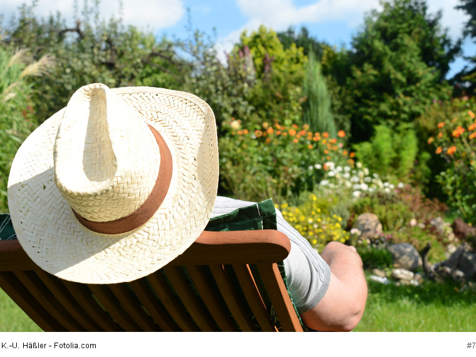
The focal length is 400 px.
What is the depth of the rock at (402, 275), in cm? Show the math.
Endpoints: (391, 273), (414, 275)
Actual size ≈ 24.3 cm
Size in the image = √((414 − 391)² + (275 − 273)²) = 23 px
Depth = focal length × actual size / size in the image = 400 × 24.3 / 23 = 422.6 cm
